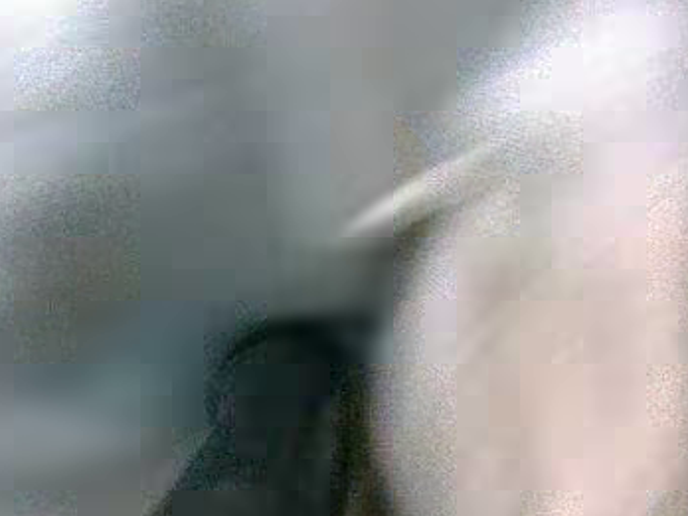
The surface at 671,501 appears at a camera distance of 5.8 centimeters.
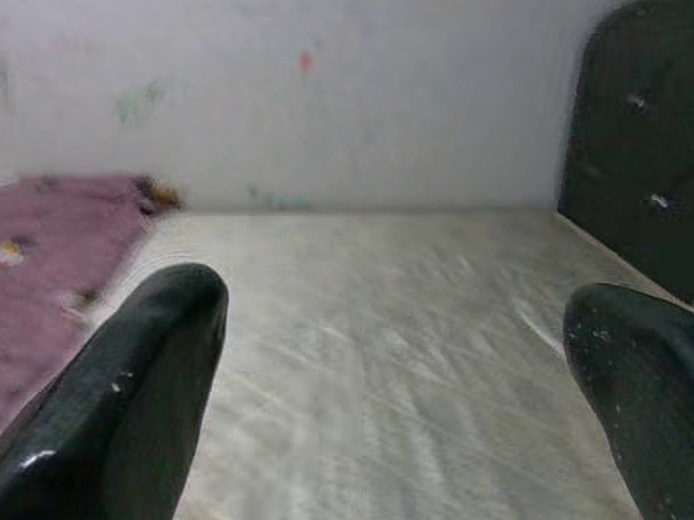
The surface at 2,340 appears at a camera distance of 82.2 centimeters.
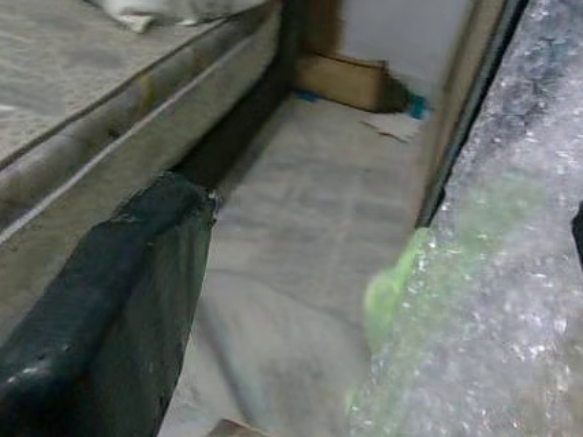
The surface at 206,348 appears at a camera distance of 97.5 centimeters.
